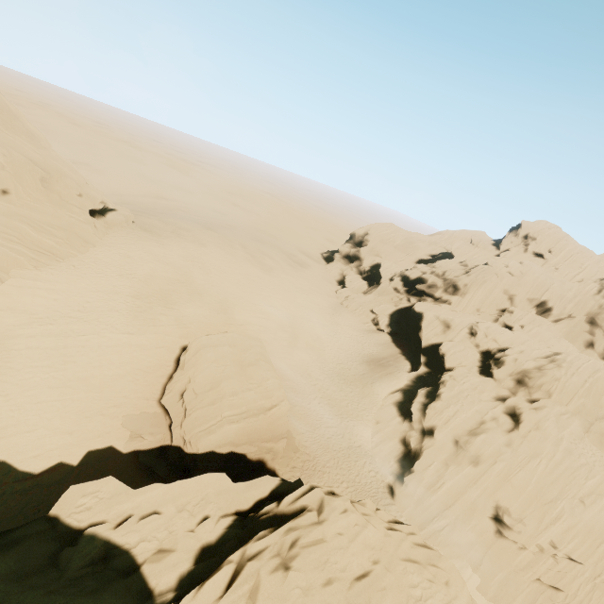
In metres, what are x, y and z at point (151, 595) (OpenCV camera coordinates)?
(-4.07, 7.93, 8.17)

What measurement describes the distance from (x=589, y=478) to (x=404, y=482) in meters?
12.7

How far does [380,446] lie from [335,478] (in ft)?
19.8

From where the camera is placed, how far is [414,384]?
115 ft

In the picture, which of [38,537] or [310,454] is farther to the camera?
[310,454]

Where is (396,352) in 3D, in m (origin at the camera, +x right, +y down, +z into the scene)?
(13.49, 7.18, 42.94)

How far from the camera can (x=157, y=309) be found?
90.5ft

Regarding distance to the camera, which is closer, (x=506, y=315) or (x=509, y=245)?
(x=506, y=315)

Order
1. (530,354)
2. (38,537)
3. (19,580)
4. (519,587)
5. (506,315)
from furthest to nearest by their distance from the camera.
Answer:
(506,315)
(530,354)
(519,587)
(38,537)
(19,580)

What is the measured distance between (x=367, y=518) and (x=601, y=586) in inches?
1081

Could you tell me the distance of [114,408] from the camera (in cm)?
2014

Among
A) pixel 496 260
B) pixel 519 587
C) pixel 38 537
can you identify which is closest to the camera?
pixel 38 537

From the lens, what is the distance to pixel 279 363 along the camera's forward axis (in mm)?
31547

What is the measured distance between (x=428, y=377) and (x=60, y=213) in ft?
136

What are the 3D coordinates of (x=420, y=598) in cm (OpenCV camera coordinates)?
(347, 871, 886)

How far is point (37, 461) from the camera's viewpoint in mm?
16469

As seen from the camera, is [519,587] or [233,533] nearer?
[233,533]

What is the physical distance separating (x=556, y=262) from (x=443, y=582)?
56064 mm

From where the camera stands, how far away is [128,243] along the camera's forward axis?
33.2 meters

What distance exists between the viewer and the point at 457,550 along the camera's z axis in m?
21.4

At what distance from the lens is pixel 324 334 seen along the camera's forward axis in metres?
41.8

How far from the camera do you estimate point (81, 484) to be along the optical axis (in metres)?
10.2

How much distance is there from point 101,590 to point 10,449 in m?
13.1
